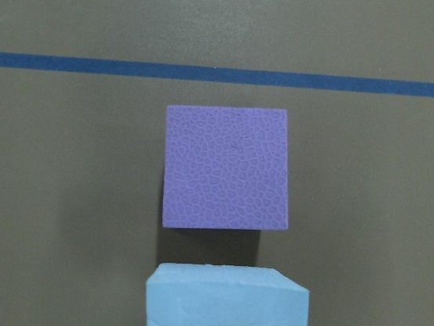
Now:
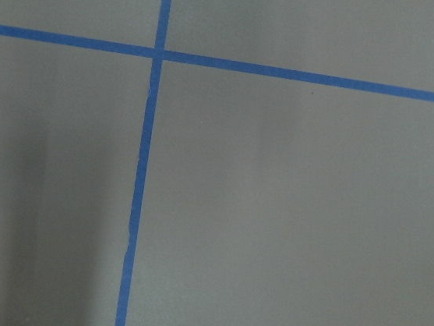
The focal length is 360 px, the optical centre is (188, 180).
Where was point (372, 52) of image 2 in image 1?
out of view
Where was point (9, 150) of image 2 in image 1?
[334, 259]
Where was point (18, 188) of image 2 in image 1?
[353, 317]
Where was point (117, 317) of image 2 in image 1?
out of view
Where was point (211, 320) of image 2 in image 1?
out of view
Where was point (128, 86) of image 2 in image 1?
out of view
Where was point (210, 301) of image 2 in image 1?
out of view
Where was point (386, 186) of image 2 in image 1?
out of view
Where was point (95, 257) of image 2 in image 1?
out of view
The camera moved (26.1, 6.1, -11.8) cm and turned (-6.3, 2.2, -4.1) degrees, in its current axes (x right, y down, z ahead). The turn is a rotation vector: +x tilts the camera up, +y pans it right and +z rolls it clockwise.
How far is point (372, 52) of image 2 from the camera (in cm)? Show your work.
Match in image 1: out of view, so can't triangulate
Depth ≈ 38.1 cm
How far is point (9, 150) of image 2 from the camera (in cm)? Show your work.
Match in image 1: (334, 259)
Lens distortion: small
With the camera's turn undone = (334, 259) rotated by (6.3, -2.2, 4.1) degrees = (311, 227)
Disparity in x = 311 - 9 = 302 px
Pixels from centre = 311 - 188 = 123 px
Depth = (focal length * move right - pixels from centre * move ahead) / disparity = (360 * 26.1 - 123 * (-11.8)) / 302 = (9396 - (-1451.4)) / 302 = 10847.4 / 302 = 35.9 cm
